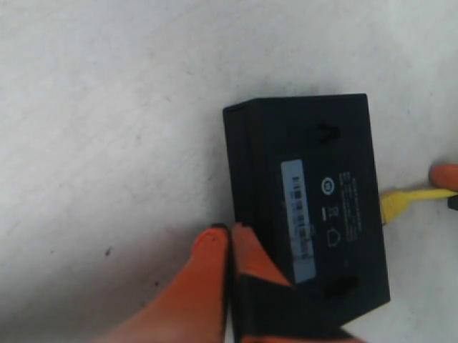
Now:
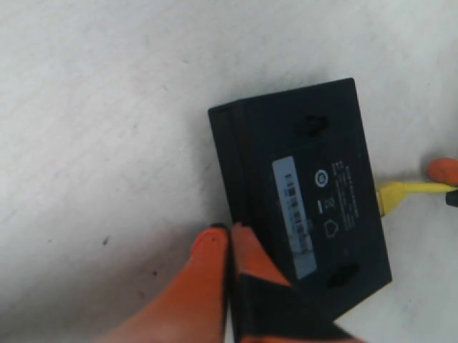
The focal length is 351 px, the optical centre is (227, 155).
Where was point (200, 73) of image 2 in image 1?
[203, 84]
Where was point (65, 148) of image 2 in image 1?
[69, 160]
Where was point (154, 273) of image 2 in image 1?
[156, 283]
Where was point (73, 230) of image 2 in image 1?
[76, 241]
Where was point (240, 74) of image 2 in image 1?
[243, 85]
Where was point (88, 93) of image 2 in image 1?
[92, 105]
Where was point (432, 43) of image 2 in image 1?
[435, 52]
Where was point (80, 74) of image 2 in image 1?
[85, 86]
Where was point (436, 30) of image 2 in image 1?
[438, 39]
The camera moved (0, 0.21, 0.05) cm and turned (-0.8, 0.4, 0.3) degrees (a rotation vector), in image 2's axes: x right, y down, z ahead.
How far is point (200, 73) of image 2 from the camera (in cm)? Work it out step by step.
Same point in image 1: (203, 84)
Lens distortion: small
Corrected for the turn = (203, 84) rotated by (0.8, -0.4, -0.3) degrees = (200, 79)
Disparity in y = 79 - 73 = 6 px, too small to triangulate
Depth: about 12.9 cm
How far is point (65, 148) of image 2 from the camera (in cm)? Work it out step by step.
Same point in image 1: (69, 160)
Lens distortion: small
Corrected for the turn = (69, 160) rotated by (0.8, -0.4, -0.3) degrees = (66, 156)
Disparity in y = 156 - 148 = 8 px, too small to triangulate
Depth: about 10.4 cm
